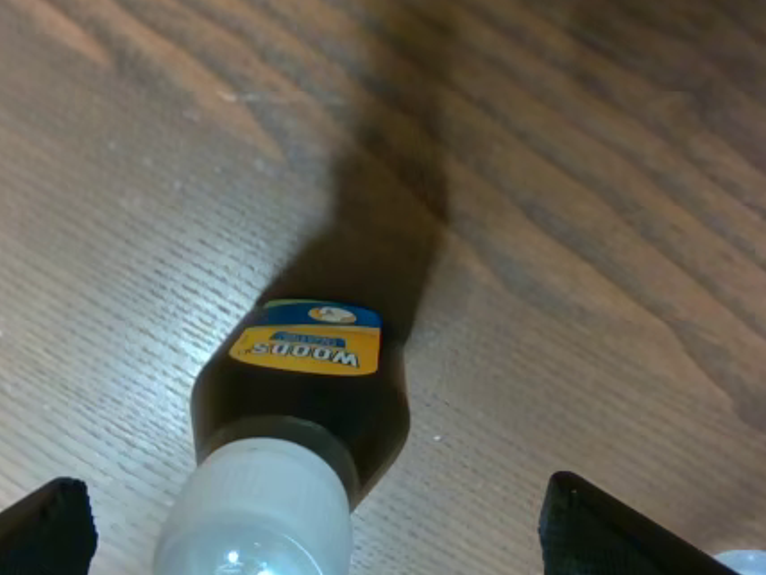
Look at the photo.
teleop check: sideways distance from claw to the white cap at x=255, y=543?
left: 6 millimetres
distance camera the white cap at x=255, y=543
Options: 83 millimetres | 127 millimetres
83 millimetres
